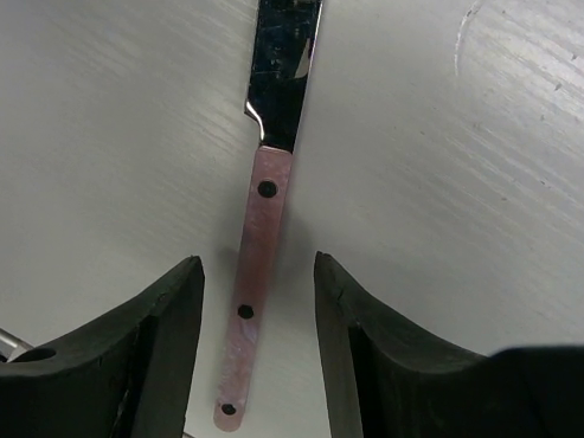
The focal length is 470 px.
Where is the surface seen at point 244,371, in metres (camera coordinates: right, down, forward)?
(-0.018, 0.057, 0.176)

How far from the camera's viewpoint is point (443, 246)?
0.503 ft

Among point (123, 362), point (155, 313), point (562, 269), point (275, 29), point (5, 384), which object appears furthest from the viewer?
point (562, 269)

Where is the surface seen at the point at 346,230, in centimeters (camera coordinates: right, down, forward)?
(1.8, 0.4, 15.5)

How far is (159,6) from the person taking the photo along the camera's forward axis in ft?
0.439

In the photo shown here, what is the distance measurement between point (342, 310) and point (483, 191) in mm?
74

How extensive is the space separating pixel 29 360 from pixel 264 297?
99 millimetres

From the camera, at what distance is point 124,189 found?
0.518 feet

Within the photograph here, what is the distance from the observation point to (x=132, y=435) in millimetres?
72

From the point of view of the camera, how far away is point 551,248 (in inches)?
5.89

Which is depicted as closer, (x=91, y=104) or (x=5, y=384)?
(x=5, y=384)

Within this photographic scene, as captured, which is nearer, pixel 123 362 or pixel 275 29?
pixel 123 362

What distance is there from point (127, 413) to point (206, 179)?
93 millimetres

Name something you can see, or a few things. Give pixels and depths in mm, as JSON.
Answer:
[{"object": "pink-handled knife", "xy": [261, 236], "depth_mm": 154}]

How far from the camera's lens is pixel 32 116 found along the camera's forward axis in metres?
0.151

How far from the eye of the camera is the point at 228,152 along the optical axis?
0.149 m

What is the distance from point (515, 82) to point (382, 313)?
0.081m

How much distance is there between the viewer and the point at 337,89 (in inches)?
5.43
